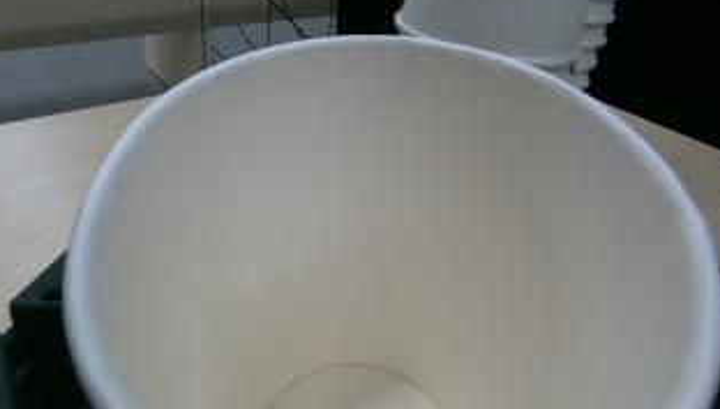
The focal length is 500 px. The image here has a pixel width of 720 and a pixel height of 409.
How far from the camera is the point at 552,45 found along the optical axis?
219 millimetres

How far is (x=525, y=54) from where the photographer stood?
0.713ft

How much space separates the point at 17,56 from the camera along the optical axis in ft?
6.77

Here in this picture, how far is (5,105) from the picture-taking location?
171.6 cm

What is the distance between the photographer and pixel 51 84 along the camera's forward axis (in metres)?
1.90

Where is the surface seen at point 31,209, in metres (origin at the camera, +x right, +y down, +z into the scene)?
(-0.211, 0.003, 0.304)

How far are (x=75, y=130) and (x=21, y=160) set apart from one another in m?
0.05

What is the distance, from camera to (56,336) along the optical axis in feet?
0.22

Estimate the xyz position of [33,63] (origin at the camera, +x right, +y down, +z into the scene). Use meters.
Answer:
(-1.409, -0.607, 2.028)

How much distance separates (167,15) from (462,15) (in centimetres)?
158.8

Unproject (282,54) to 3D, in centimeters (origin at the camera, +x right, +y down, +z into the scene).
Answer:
(-1.5, -2.9, 9.5)

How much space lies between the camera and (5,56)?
2.05 m

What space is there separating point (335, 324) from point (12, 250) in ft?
0.76

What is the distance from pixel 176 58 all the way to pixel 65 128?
5.204ft

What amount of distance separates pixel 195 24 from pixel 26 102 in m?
0.73

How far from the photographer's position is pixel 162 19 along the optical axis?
155.3 cm

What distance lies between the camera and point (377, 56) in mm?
100
